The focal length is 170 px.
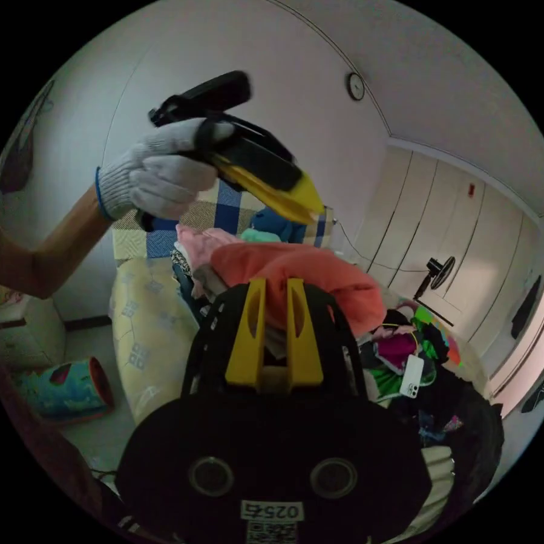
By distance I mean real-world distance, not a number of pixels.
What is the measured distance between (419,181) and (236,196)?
2565 mm

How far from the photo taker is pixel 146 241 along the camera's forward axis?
0.743 meters

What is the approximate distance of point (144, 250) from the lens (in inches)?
29.81

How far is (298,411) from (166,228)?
975 millimetres

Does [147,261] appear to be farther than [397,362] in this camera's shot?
Yes

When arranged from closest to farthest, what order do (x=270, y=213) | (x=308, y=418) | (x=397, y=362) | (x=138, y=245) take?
1. (x=308, y=418)
2. (x=397, y=362)
3. (x=138, y=245)
4. (x=270, y=213)

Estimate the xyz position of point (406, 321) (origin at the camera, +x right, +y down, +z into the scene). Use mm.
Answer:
(727, 263, 725)

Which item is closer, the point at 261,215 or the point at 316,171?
the point at 261,215

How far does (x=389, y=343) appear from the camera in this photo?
55.2 cm

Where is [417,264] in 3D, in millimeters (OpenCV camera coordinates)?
(2045, -123, 1867)

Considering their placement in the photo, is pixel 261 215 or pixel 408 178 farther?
pixel 408 178

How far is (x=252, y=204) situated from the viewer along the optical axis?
1.063m

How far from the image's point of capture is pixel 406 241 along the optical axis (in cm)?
196.6

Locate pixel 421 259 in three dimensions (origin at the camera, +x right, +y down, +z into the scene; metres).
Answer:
(2.080, -0.200, 1.823)

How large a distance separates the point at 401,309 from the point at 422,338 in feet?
1.373

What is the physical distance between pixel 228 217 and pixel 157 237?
42.6cm

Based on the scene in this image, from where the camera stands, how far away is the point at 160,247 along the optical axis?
81.1 centimetres

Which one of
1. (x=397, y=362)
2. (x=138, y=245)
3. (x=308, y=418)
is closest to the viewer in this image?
(x=308, y=418)

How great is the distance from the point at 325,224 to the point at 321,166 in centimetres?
61.2

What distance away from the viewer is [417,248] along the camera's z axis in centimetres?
185.8

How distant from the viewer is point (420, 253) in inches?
72.06

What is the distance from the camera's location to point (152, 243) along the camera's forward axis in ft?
2.536

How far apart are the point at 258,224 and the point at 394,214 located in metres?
2.225
